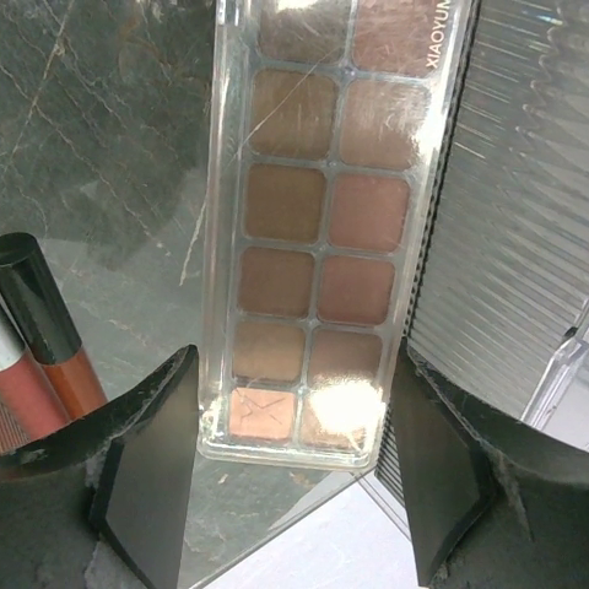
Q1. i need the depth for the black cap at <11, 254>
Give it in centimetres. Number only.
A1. 13.2

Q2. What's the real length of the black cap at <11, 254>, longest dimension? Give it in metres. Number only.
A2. 0.040

